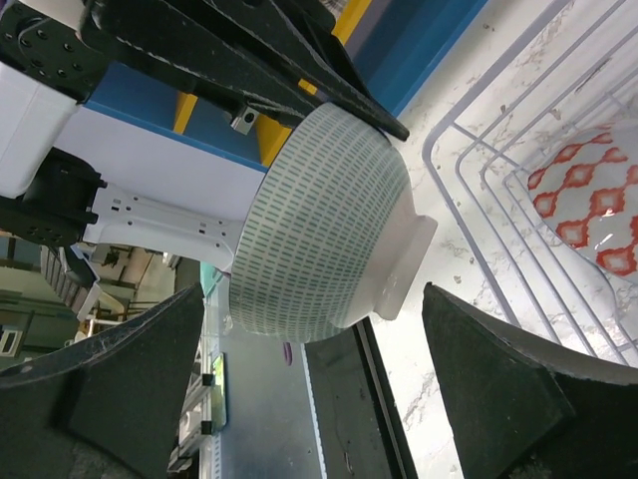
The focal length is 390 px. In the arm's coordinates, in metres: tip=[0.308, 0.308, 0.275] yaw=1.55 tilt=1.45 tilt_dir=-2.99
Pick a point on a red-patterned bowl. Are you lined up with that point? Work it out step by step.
Red-patterned bowl: at (583, 194)
Spot straight below the gripper: (312, 294)
Gap right in the picture ≈ 0.064 m
Gap up in the picture ≈ 0.064 m
Picture right, in the arm's axes = (cos(yaw), sin(yaw)) = (cos(1.55), sin(1.55)) = (0.021, 1.000)
Picture up, in the arm's axes = (-sin(yaw), cos(yaw)) = (-1.000, 0.021)
Move = gap right × picture right + gap up × picture up = 0.064 × (0.021, 1.000) + 0.064 × (-1.000, 0.021) = (-0.063, 0.065) m
Target = tip + move = (0.308, 0.308) + (-0.063, 0.065) = (0.245, 0.373) m
Length of the move = √((-0.063)² + 0.065²) = 0.091 m
Lined up (within 0.02 m)? 0.091 ≥ 0.02, so no
